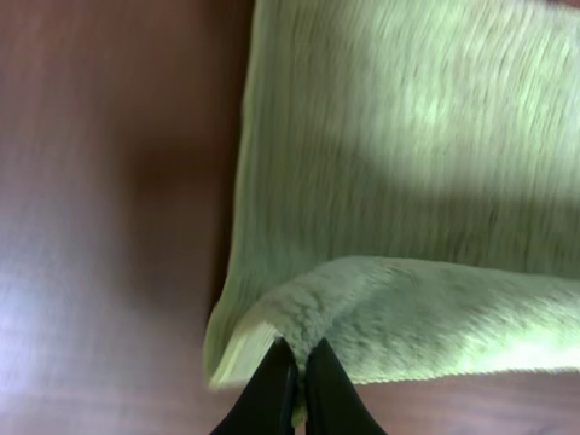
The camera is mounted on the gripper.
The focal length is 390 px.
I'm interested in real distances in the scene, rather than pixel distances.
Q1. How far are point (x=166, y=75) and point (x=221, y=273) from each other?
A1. Looks like 77 mm.

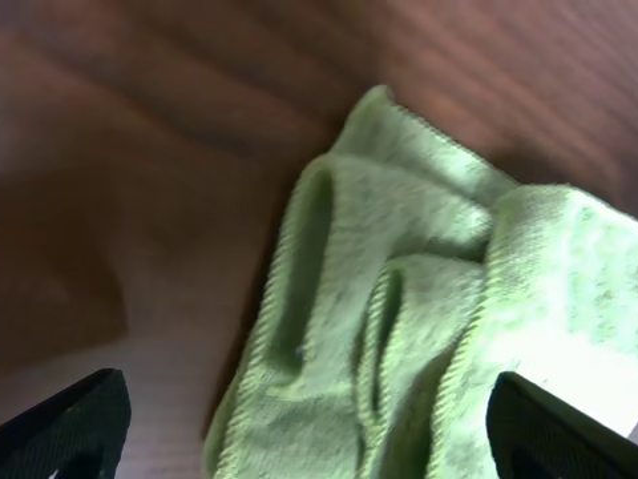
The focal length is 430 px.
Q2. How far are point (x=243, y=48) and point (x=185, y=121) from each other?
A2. Looks like 25 mm.

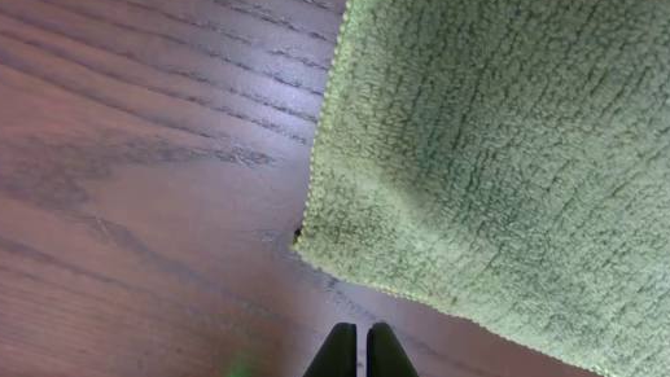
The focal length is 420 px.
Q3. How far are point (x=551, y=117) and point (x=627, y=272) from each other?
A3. Looks like 55 mm.

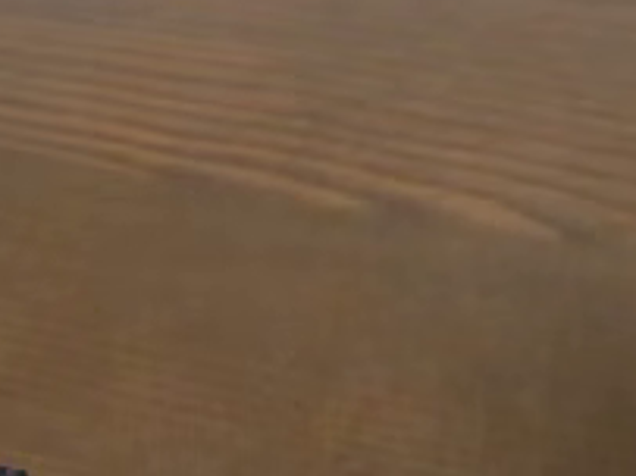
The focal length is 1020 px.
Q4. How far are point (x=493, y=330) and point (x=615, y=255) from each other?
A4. Looks like 49 mm.

